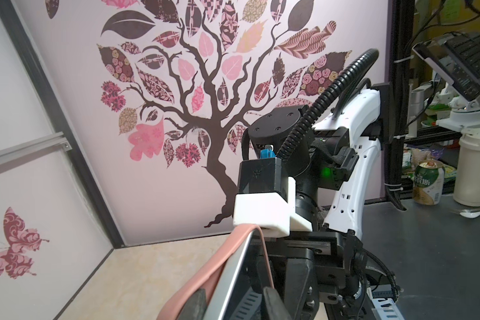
Of the drink can located at column 429, row 176 and the pink phone case located at column 206, row 277, the camera is closer to the pink phone case.
Taking its longest dimension, the drink can located at column 429, row 176 measures about 12.2 centimetres.
